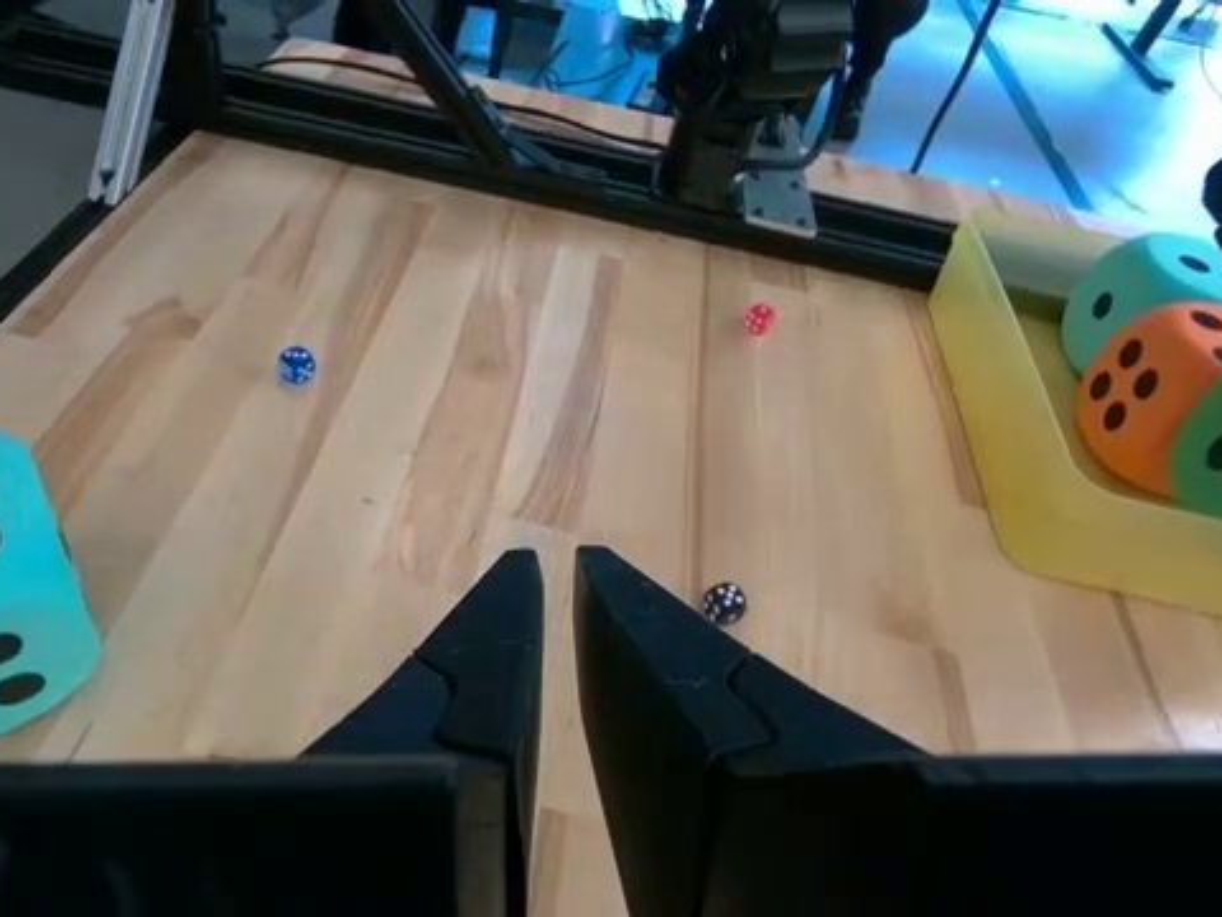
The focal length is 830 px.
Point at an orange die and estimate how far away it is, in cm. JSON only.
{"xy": [1169, 355], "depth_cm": 42.8}
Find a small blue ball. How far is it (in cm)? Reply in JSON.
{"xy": [299, 365], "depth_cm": 42.8}
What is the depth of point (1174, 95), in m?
3.431
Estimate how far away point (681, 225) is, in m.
0.571
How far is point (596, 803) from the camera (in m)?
0.303
